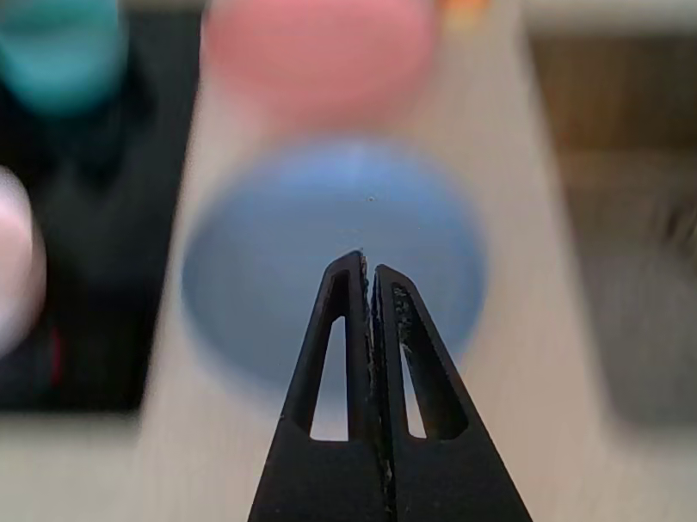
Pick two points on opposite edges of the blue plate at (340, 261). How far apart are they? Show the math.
True size ~ 21.3 cm
Opposite edges: (185, 301), (477, 227)
Apparent size = sqrt((477 - 185)**2 + (301 - 227)**2) = 301 px
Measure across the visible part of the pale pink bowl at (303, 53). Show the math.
True size ~ 21.6 cm
Opposite edges: (202, 53), (433, 53)
Apparent size = 433 - 202 = 231 px
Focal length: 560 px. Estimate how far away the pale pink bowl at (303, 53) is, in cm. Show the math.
Depth = focal length * true size / apparent size = 560 * 21.6 / 231 = 52.4 cm
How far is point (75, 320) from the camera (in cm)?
40.6
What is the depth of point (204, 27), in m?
0.525
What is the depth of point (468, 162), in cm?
45.8
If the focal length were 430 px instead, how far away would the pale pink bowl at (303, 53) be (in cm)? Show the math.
Depth = focal length * true size / apparent size = 430 * 21.6 / 231 = 40.2 cm
